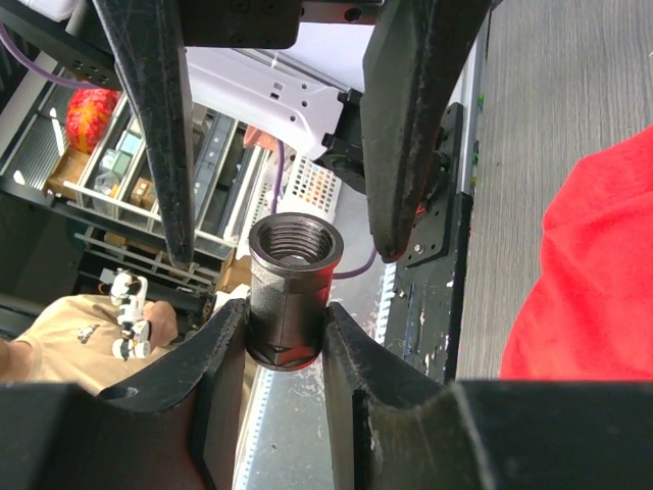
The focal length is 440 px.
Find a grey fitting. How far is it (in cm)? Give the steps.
Location: (295, 242)
Endpoints: (293, 370), (296, 214)
Apparent span = √((296 − 293)² + (370 − 214)²) = 156 px
Actual span ≈ 4.7 cm
Depth = focal length × actual span ÷ apparent span = 440 × 4.7 ÷ 156 = 13.3 cm
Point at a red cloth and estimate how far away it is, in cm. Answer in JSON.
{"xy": [622, 319], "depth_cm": 22.6}
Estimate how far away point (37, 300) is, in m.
3.732
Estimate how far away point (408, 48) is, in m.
0.106
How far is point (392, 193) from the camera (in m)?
0.119
